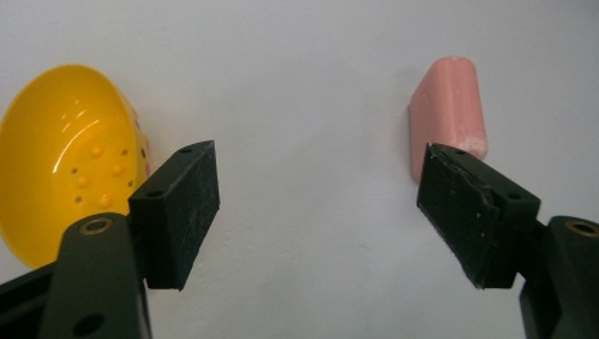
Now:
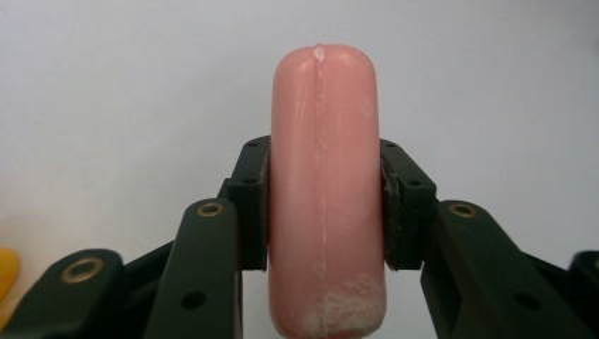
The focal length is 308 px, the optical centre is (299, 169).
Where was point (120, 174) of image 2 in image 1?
[231, 89]
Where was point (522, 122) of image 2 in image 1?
[574, 87]
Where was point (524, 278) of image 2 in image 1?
on the gripper
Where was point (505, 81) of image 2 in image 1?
[559, 54]
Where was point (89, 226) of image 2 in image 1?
[204, 124]
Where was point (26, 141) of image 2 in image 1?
[156, 57]
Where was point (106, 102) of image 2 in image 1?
[220, 35]
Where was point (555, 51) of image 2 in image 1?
out of view
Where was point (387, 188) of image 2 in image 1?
on the gripper
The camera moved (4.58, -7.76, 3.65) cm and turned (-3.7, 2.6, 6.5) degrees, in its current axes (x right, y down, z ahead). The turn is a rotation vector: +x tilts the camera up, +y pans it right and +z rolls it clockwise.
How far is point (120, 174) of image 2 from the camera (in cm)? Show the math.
Same point in image 1: (231, 89)
Lens distortion: small
Corrected for the turn = (231, 89) rotated by (3.7, -2.6, -6.5) degrees = (205, 76)
Shift in y = 76 - 174 = -98 px
Pixels from centre = 76 - 169 = -93 px
Depth = (focal length * move down - pixels from centre * move ahead) / shift = (308 * (-7.76) - (-93) * 3.65) / (-98) = (-2390.08 - (-339.45)) / (-98) = -2050.63 / (-98) = 20.9 cm
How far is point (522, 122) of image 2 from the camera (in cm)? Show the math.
Same point in image 1: (574, 87)
Lens distortion: small
Corrected for the turn = (574, 87) rotated by (3.7, -2.6, -6.5) degrees = (544, 39)
Shift in y = 39 - 122 = -83 px
Pixels from centre = 39 - 169 = -130 px
Depth = (focal length * move down - pixels from centre * move ahead) / shift = (308 * (-7.76) - (-130) * 3.65) / (-83) = (-2390.08 - (-474.5)) / (-83) = -1915.58 / (-83) = 23.1 cm
